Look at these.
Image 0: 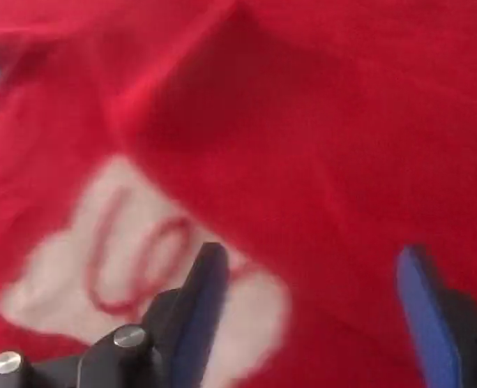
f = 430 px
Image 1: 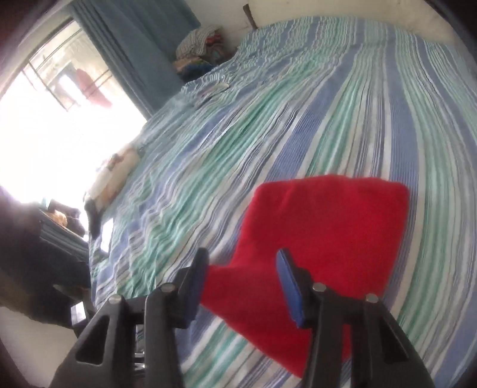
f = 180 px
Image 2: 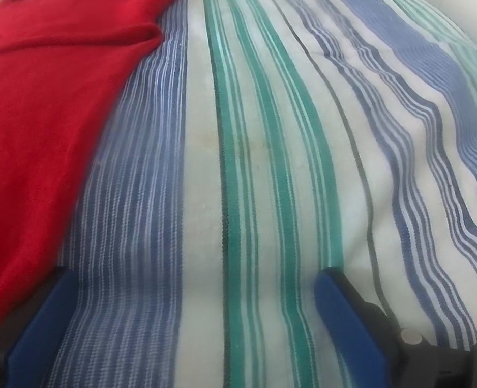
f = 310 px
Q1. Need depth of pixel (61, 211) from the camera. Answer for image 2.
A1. 0.103 meters

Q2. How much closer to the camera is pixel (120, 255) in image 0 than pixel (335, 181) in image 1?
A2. 0.033 meters

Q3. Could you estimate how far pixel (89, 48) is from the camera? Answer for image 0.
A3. 0.249 meters

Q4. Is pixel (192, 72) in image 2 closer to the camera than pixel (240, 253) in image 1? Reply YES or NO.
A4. YES

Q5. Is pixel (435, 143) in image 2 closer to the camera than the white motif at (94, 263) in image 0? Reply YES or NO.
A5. YES

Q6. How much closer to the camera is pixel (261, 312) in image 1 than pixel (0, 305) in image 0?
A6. 0.026 meters

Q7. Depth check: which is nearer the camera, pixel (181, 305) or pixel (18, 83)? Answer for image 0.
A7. pixel (181, 305)

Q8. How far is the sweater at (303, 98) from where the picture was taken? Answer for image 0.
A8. 0.204 meters

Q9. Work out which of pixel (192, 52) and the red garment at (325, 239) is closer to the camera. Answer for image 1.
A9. the red garment at (325, 239)

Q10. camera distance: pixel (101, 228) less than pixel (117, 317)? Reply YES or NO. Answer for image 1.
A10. NO

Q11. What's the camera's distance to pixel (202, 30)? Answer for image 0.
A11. 0.234 meters

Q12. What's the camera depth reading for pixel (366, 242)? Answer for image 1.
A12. 0.172 meters

